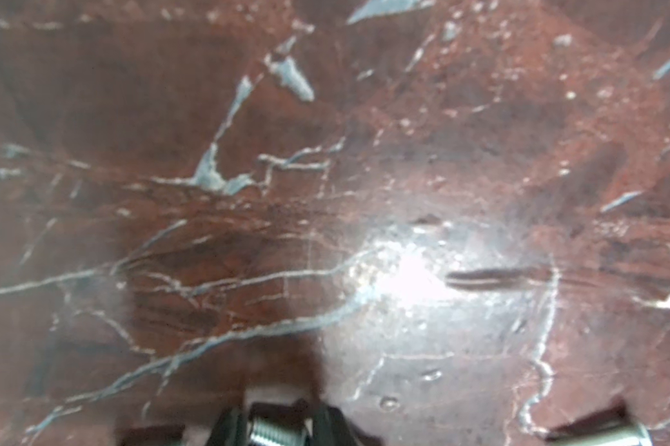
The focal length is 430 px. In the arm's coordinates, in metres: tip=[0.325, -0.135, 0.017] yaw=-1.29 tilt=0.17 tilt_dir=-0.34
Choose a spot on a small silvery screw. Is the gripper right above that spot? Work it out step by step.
Small silvery screw: at (628, 436)
Going straight down, the gripper lands at: (276, 413)
Gap right in the image ≈ 0.090 m
Gap up in the image ≈ -0.014 m
Image right, in the arm's axes = (cos(yaw), sin(yaw)) = (cos(-1.29), sin(-1.29)) = (0.277, -0.961)
Image up, in the arm's axes = (-sin(yaw), cos(yaw)) = (0.961, 0.277)
Move = gap right × image right + gap up × image up = 0.090 × (0.277, -0.961) + (-0.014) × (0.961, 0.277) = (0.011, -0.090) m
Goal = tip + move = (0.325, -0.135) + (0.011, -0.090) = (0.336, -0.225) m
Distance to move = √(0.011² + (-0.090)²) = 0.091 m
Lined up (within 0.02 m)? 0.091 ≥ 0.02, so no
